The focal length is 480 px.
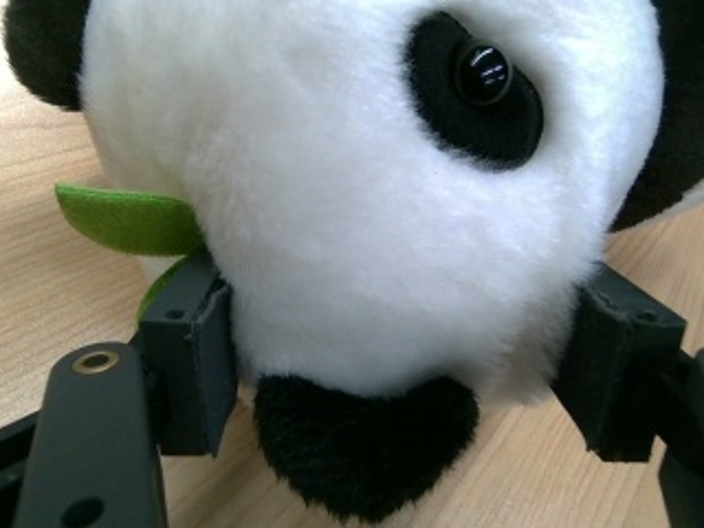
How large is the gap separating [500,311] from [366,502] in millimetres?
42

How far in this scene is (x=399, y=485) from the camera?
0.085 m

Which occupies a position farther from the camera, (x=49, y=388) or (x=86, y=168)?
(x=86, y=168)

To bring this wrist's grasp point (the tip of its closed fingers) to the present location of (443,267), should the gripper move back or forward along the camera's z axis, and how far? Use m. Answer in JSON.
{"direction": "back", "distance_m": 0.029}

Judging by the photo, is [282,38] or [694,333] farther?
[694,333]

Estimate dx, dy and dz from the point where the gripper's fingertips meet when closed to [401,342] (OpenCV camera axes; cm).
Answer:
(0.3, 1.2, -2.5)

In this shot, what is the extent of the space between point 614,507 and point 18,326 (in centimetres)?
17.6

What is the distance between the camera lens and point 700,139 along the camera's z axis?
0.094m

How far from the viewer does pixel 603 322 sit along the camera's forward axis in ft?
0.253

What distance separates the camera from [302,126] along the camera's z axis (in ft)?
0.260

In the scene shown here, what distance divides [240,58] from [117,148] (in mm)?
44

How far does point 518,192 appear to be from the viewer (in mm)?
84

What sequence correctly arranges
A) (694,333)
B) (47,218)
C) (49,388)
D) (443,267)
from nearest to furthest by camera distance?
(49,388) → (443,267) → (47,218) → (694,333)

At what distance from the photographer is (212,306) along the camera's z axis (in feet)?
0.247

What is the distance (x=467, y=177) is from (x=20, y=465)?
0.257 feet

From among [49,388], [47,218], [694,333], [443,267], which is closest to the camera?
[49,388]

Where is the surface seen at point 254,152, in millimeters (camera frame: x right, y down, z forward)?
(-17, -19, 83)

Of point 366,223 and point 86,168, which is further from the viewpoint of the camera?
point 86,168

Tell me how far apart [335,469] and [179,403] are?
3.0cm

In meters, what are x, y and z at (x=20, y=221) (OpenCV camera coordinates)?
(-0.094, -0.012, 0.131)

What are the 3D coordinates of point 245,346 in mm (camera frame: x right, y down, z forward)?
(-19, 15, 86)

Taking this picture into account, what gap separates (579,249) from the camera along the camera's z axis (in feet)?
0.291

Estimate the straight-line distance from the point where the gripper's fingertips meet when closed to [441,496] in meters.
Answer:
0.066

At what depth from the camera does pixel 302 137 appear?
0.261 feet

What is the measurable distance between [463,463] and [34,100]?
0.178 meters

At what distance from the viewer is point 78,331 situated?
12.1cm

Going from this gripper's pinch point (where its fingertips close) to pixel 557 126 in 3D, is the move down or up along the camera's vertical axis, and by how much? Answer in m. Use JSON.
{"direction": "up", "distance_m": 0.026}
